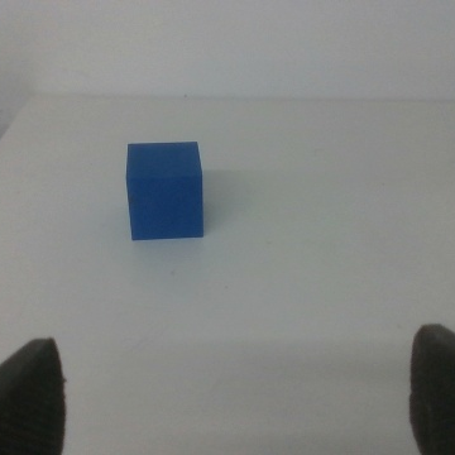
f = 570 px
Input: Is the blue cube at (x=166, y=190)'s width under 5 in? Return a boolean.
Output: true
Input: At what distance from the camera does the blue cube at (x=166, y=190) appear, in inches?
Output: roughly 14.9 in
